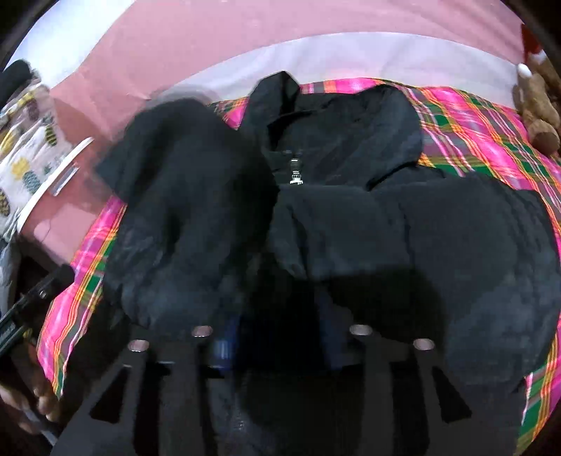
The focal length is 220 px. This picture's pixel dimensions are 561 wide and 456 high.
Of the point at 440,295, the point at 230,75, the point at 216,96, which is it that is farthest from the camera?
the point at 216,96

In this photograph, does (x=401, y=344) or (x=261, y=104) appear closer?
(x=401, y=344)

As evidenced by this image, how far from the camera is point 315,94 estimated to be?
33.9cm

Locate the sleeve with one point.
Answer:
[175, 217]

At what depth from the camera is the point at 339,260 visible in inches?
4.87

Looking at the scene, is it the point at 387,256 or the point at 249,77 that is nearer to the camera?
the point at 387,256

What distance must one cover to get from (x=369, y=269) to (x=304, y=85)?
588mm

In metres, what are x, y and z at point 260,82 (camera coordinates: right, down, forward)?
(-0.030, -0.248, 0.286)

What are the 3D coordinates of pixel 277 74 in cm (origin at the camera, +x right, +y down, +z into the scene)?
(-0.3, -25.9, 27.7)

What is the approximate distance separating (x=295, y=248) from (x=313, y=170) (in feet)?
0.395

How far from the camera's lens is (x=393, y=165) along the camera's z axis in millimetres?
190

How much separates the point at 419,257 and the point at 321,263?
0.065 metres

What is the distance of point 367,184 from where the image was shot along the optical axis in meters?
0.193

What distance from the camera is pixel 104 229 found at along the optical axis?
0.344 meters

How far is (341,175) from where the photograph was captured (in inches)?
8.11

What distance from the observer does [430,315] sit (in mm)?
98

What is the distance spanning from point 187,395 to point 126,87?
1.040 meters

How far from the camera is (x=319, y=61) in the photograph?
453mm
